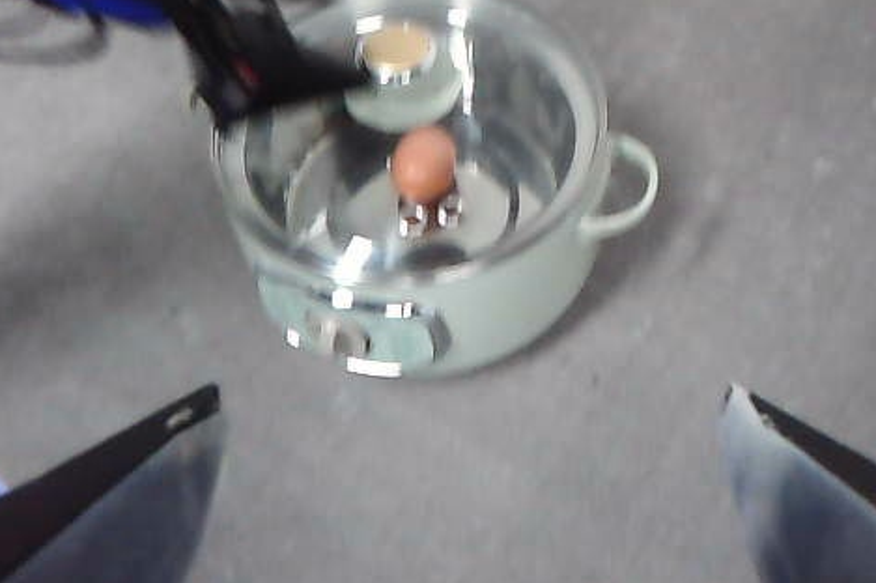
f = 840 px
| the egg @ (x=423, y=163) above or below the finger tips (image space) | above |
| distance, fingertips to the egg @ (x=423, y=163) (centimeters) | 42.9 |
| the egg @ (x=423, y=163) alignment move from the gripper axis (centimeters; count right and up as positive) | [-3.4, -7.9] |
